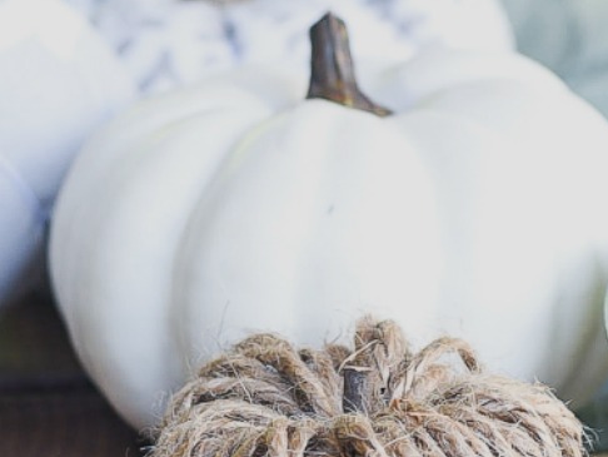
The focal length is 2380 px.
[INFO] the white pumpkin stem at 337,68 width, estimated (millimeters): 10
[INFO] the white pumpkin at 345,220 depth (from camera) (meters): 0.49
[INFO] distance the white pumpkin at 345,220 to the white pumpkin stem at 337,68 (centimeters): 4
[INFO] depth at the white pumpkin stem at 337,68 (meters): 0.52
